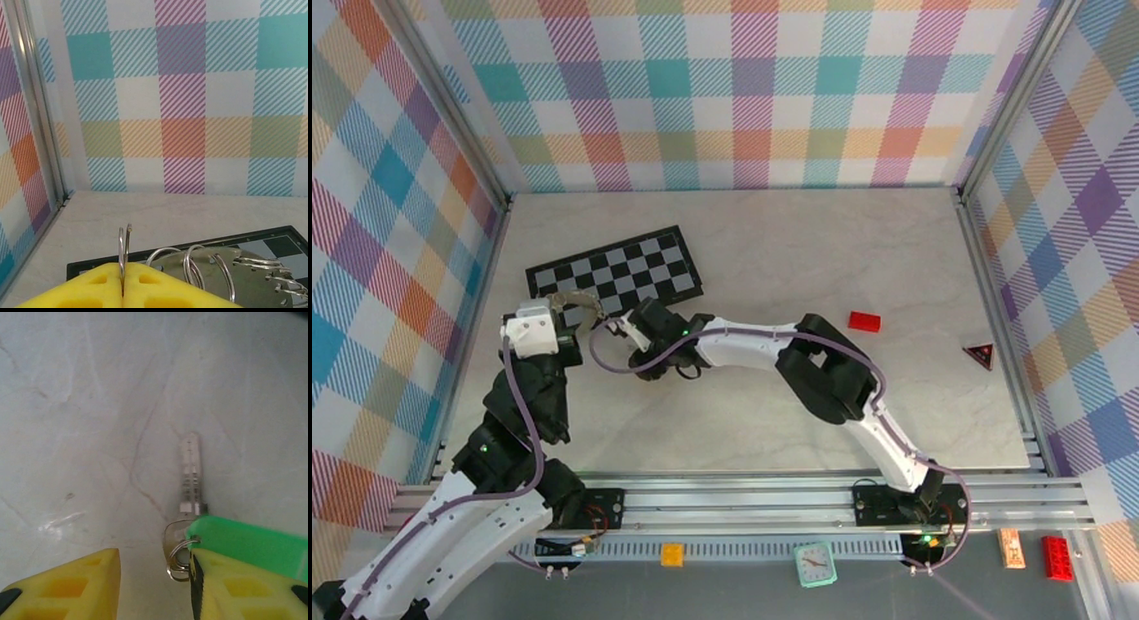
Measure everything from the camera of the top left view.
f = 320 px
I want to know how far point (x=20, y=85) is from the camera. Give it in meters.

0.609

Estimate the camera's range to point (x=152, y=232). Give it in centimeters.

58.3

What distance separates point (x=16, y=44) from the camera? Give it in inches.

23.0

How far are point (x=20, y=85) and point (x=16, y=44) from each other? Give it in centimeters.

7.6

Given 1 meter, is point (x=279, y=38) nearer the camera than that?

yes

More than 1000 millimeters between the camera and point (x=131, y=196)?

no

